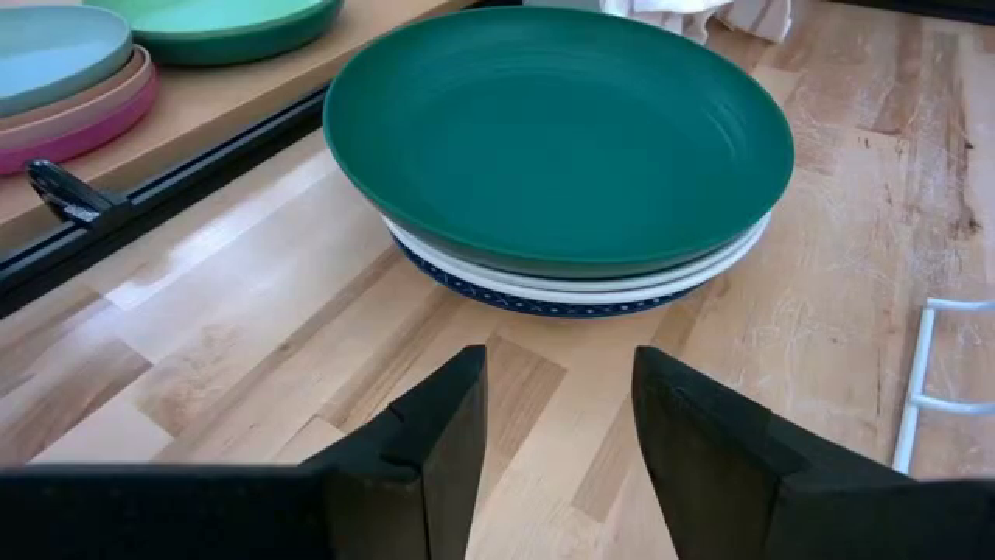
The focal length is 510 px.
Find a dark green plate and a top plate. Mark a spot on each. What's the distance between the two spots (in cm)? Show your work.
Dark green plate: at (554, 137), depth ≈ 33.1 cm
Top plate: at (64, 41), depth ≈ 41.4 cm
Difference across the image ≈ 41.2 cm
Depth difference = 41.4 − 33.1 = 8.3 cm
Straight-line distance = √(difference across the image² + depth difference²) = √(41.2² + 8.3²) = 42.0 cm
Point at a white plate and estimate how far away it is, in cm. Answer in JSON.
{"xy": [454, 266], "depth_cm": 23.3}
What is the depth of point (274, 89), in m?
0.453
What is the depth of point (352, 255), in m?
0.299
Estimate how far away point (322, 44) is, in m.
0.518
